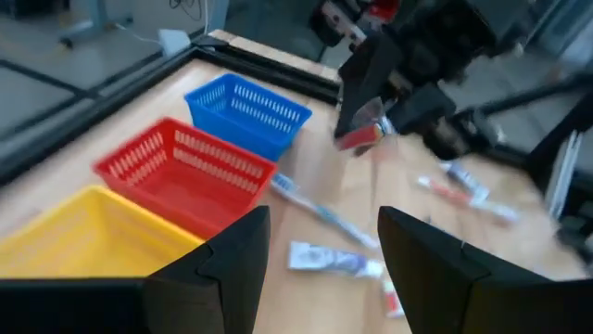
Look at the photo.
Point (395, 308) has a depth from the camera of 309 millimeters.
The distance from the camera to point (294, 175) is 428 millimeters.
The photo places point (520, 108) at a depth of 552 millimeters.
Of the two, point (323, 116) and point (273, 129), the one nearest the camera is point (273, 129).
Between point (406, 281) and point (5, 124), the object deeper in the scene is point (5, 124).
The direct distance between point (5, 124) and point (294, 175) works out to 1821 millimeters.
